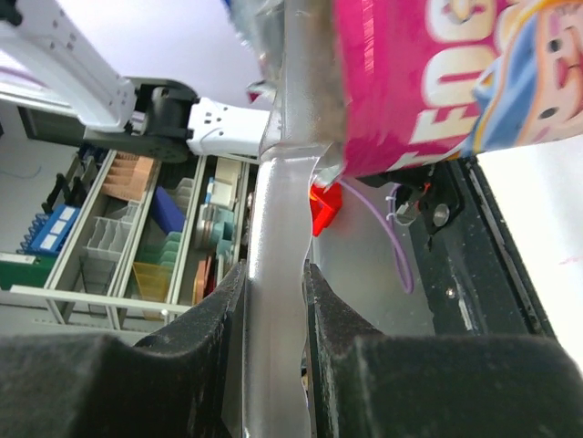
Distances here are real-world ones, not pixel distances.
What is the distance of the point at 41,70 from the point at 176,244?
7.302ft

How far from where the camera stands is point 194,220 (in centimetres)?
255.7

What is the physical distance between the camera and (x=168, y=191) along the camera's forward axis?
2.685 metres

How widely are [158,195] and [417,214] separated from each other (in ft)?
7.734

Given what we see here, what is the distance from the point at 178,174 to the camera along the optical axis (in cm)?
281.1

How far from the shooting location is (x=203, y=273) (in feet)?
7.669

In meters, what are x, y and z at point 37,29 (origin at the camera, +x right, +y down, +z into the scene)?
(-0.211, -0.157, 0.291)

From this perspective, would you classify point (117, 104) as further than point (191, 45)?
No

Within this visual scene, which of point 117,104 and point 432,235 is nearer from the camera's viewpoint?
point 117,104

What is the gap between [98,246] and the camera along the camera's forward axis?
2.241 meters

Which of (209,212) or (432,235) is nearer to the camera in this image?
(432,235)

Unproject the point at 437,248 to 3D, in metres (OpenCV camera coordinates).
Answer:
(0.188, 0.036, 0.466)

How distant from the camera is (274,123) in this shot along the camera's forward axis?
143mm

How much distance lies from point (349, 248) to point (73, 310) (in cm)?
214.6

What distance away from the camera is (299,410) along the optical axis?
0.108 meters

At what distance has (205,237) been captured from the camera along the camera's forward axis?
8.276 feet

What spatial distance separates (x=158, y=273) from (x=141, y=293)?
0.496ft
